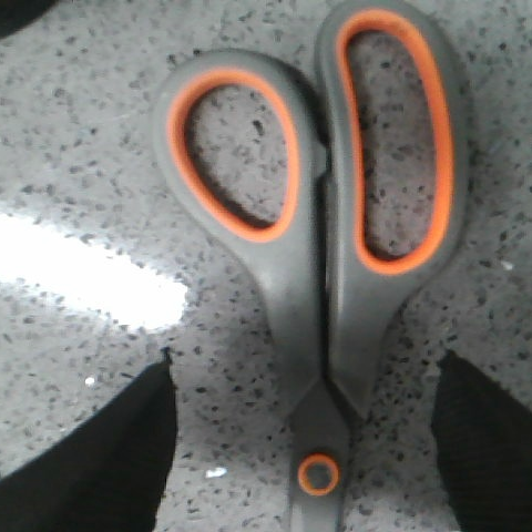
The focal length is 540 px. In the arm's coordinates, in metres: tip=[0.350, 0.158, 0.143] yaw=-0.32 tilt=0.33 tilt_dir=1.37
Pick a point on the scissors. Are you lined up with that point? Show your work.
Scissors: at (331, 305)
Where the gripper would land: (317, 378)
Offset right in the image ≈ 0.004 m
Offset up in the image ≈ 0.018 m
Image right, in the arm's axes = (cos(yaw), sin(yaw)) = (cos(-0.32), sin(-0.32)) = (0.949, -0.315)
Image up, in the arm's axes = (-sin(yaw), cos(yaw)) = (0.315, 0.949)
Move = offset right · image right + offset up · image up = 0.004 · (0.949, -0.315) + 0.018 · (0.315, 0.949) = (0.009, 0.016) m
Goal = tip + move = (0.350, 0.158) + (0.009, 0.016) = (0.359, 0.174) m
Distance to move = √(0.009² + 0.016²) = 0.018 m
Lined up (within 0.02 m)? 0.018 < 0.02, so yes
